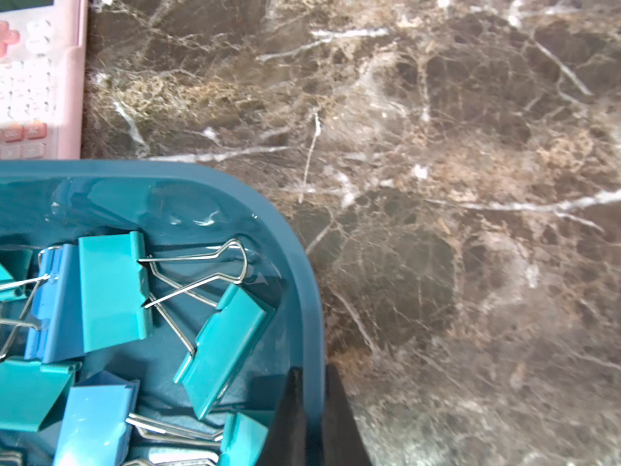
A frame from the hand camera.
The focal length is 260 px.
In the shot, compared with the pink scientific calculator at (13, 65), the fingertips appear lower.
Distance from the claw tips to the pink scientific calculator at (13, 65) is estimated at 23cm.
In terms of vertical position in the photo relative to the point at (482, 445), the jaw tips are further up.
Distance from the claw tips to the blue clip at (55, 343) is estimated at 13cm.
